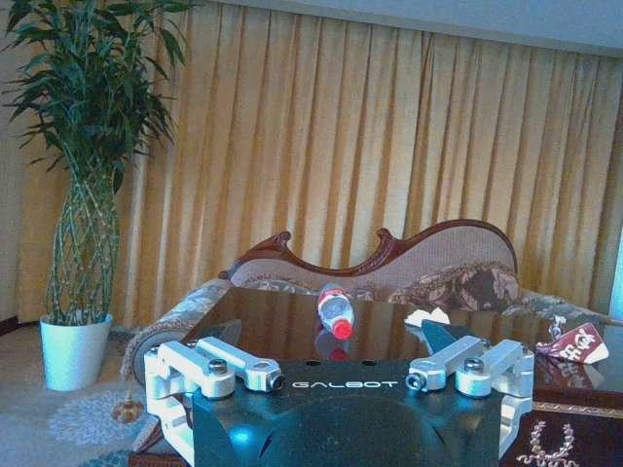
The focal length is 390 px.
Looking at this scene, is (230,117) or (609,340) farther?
(230,117)

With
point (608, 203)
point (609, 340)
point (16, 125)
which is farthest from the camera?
point (608, 203)

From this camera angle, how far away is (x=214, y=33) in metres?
2.58

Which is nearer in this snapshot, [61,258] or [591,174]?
[61,258]

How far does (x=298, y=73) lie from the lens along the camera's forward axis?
2632mm

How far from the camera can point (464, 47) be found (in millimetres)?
2708

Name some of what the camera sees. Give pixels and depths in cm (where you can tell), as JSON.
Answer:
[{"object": "paper", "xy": [427, 316]}, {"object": "bottle", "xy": [337, 308], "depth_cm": 70.9}, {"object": "wrapper", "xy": [574, 345], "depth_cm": 70.2}]

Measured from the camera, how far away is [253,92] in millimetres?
2626

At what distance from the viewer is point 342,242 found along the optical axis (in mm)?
2735

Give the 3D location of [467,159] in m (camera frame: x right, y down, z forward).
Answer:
(1.117, -0.573, 2.769)

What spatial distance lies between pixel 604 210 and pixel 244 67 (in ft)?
9.15

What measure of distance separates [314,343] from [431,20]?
2.49 m

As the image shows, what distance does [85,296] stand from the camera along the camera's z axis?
2.07 meters

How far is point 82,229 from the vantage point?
2.00 metres

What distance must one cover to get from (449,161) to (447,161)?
0.048ft

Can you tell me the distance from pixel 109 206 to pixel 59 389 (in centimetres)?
95.6

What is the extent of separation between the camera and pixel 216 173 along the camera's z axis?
2656 mm

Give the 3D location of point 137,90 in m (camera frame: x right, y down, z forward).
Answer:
(-0.893, -0.749, 1.940)
